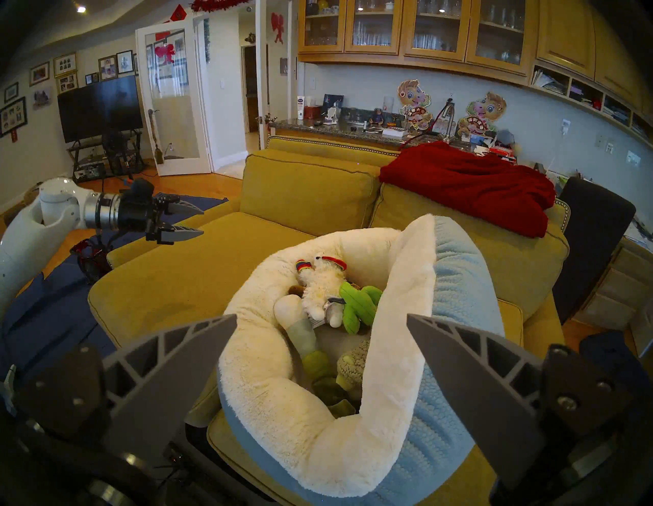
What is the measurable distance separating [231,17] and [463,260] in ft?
12.00

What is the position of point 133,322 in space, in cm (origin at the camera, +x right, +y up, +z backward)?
(-47.1, -18.2, -55.6)

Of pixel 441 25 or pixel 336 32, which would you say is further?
pixel 336 32

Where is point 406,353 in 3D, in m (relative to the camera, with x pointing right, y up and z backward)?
(0.074, -0.091, -0.211)

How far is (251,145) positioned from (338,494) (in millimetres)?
4201

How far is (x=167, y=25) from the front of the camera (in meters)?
2.22

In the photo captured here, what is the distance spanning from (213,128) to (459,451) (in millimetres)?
3763

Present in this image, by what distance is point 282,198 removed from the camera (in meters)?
1.01

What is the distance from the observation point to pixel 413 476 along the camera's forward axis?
17.3cm

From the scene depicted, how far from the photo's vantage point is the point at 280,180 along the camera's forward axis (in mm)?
1016

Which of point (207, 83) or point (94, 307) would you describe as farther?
point (207, 83)

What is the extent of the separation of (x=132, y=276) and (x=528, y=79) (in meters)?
2.24

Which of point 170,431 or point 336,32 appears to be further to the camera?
point 336,32

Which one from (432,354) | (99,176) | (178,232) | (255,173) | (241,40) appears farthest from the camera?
(99,176)

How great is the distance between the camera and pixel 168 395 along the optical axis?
0.07 metres

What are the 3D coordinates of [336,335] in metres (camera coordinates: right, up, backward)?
(0.026, -0.160, -0.455)

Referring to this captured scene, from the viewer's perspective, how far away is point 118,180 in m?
3.08

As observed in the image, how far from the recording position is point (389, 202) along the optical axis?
2.846 ft

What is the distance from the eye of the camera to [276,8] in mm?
1790

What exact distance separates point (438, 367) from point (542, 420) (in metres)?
0.05

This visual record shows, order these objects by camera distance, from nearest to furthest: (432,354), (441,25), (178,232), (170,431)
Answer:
(170,431), (432,354), (178,232), (441,25)

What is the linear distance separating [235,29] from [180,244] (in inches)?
123.30

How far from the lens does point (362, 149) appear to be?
3.491ft
